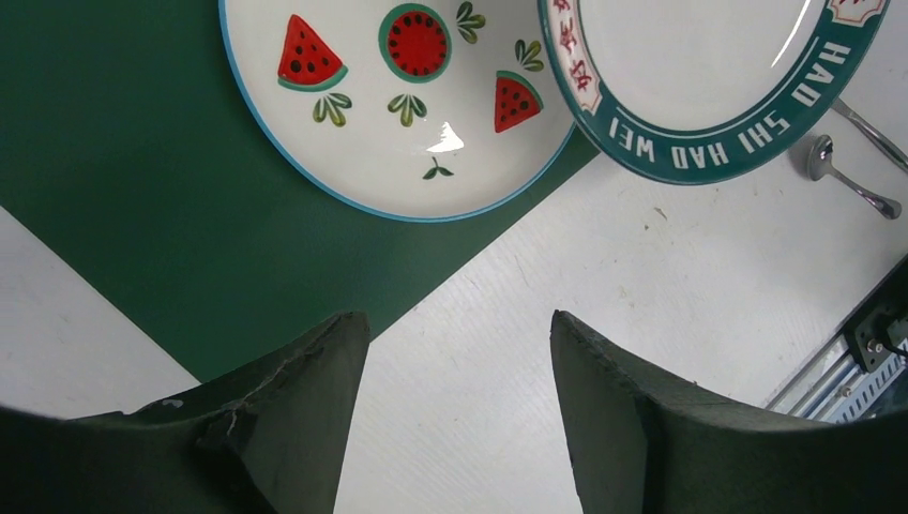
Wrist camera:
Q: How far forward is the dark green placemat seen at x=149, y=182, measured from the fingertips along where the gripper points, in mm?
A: 100
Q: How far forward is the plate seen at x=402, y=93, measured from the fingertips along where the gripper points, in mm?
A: 159
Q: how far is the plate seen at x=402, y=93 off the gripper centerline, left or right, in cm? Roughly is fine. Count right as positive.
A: -3
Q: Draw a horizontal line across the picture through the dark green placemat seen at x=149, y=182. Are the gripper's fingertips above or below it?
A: below
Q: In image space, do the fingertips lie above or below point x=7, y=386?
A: above
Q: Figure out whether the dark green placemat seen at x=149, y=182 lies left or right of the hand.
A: left
